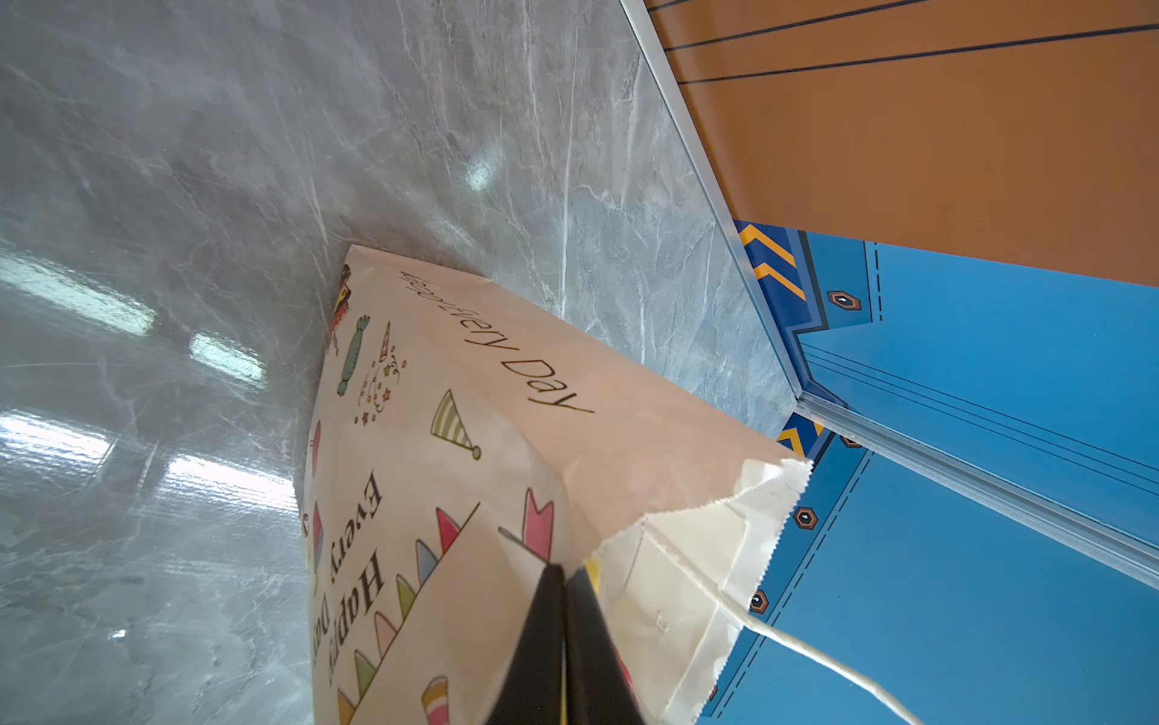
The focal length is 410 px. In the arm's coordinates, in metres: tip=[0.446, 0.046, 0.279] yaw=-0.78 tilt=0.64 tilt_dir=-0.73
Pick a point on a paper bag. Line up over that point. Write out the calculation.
Paper bag: at (504, 451)
Going straight down, the gripper lands at: (531, 539)
Error right in the image ≈ 0.004 m
Error up in the image ≈ 0.013 m
Image right, in the arm's axes = (cos(yaw), sin(yaw)) = (cos(-0.78), sin(-0.78)) = (0.711, -0.703)
Image up, in the arm's axes = (-sin(yaw), cos(yaw)) = (0.703, 0.711)
Move = error right · image right + error up · image up = 0.004 · (0.711, -0.703) + 0.013 · (0.703, 0.711) = (0.012, 0.006) m
Goal = tip + move = (0.446, 0.046) + (0.012, 0.006) = (0.458, 0.052) m
Distance to move = √(0.012² + 0.006²) = 0.013 m
Lined up to begin with (within 0.02 m)? 0.013 < 0.02, so yes
